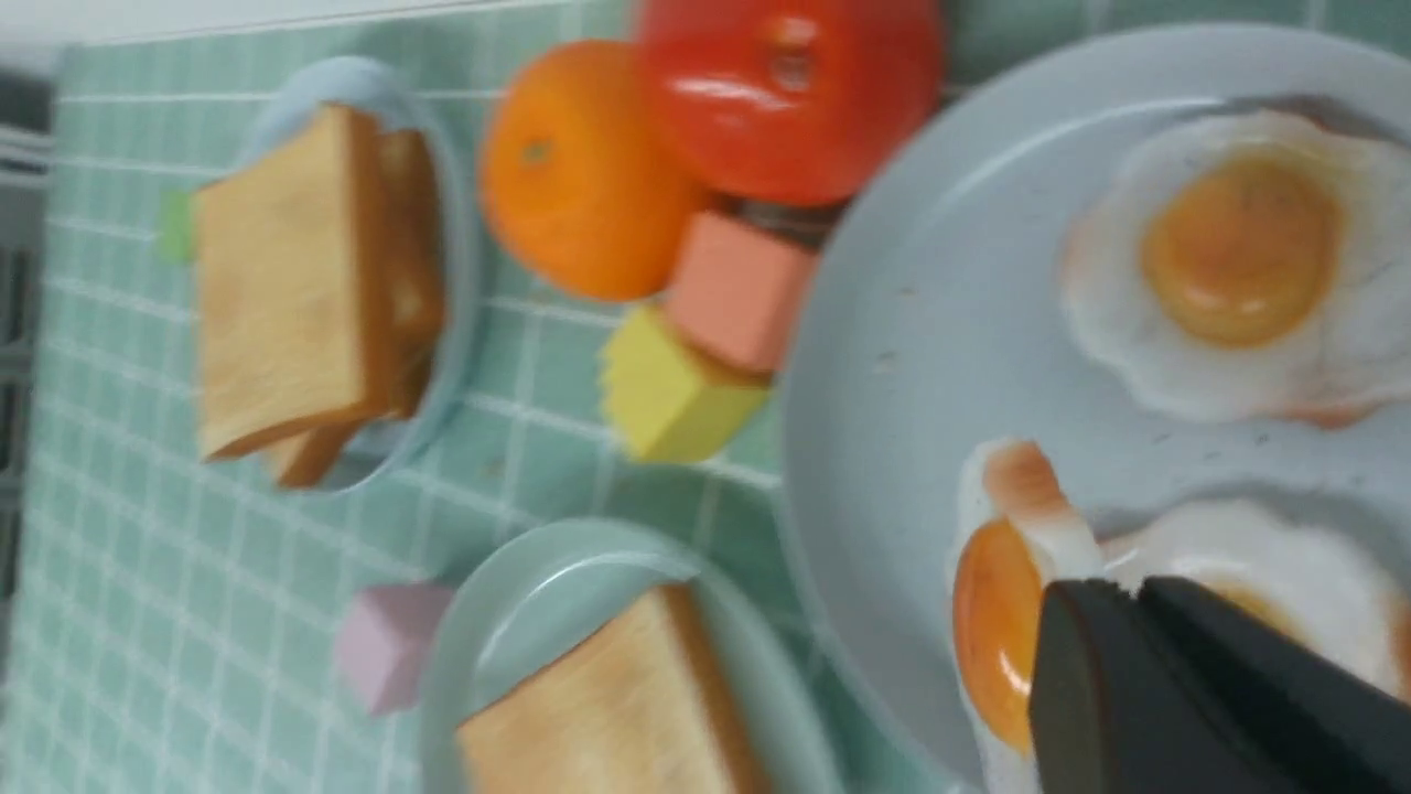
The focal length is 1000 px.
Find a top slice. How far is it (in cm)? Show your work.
Location: (291, 218)
Edges: (293, 138), (297, 433)
Apparent size = sqrt((297 - 293)^2 + (433 - 138)^2) = 295 px
True size ≈ 11.4 cm
Depth = focal length * true size / apparent size = 1000 * 11.4 / 295 = 38.6 cm
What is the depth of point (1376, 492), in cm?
21.1
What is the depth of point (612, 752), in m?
0.313
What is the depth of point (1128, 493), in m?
0.241
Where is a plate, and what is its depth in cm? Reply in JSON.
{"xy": [575, 569], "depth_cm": 34.6}
